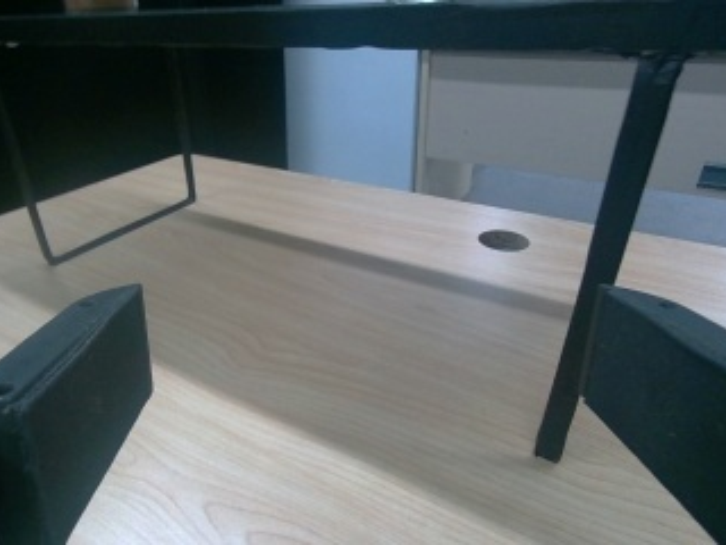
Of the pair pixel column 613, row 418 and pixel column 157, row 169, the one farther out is pixel column 157, row 169.
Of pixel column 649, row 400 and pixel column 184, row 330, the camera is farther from pixel column 184, row 330.
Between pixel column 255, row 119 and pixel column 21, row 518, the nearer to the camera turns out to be pixel column 21, row 518.
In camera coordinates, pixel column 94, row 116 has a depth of 1039 millimetres.
